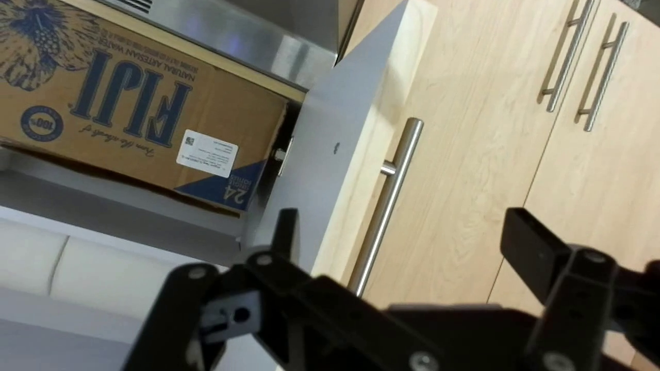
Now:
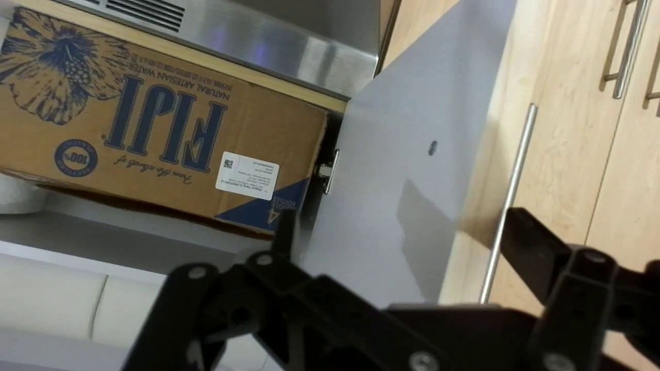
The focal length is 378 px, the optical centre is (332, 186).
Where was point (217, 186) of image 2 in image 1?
[178, 161]
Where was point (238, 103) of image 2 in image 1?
[202, 85]
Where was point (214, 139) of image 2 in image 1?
[177, 117]
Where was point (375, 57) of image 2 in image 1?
[334, 54]
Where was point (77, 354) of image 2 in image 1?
[35, 309]
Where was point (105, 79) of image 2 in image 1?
[75, 51]
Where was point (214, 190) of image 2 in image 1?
[175, 164]
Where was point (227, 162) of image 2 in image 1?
[188, 139]
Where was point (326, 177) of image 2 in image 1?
[280, 161]
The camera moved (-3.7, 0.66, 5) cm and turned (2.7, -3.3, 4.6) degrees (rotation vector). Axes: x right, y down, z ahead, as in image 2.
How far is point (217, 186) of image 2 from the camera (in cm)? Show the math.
Same point in image 1: (178, 161)
Lens distortion: small
With the camera's turn undone = (178, 161) rotated by (-2.7, 3.3, -4.6) degrees = (202, 190)
Parallax in x = 202 - 217 = -15 px
Pixels from centre = 202 - 332 = -130 px
Depth = (focal length · move right - pixels from centre · move ahead) / parallax = (378 · (-3.7) - (-130) · 5) / (-15) = (-1398.6 - (-650)) / (-15) = -748.6 / (-15) = 49.9 cm
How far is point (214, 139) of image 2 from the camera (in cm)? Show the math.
Same point in image 1: (177, 117)
Lens distortion: small
With the camera's turn undone = (177, 117) rotated by (-2.7, 3.3, -4.6) degrees = (199, 148)
Parallax in x = 199 - 214 = -15 px
Pixels from centre = 199 - 332 = -133 px
Depth = (focal length · move right - pixels from centre · move ahead) / parallax = (378 · (-3.7) - (-133) · 5) / (-15) = (-1398.6 - (-665)) / (-15) = -733.6 / (-15) = 48.9 cm
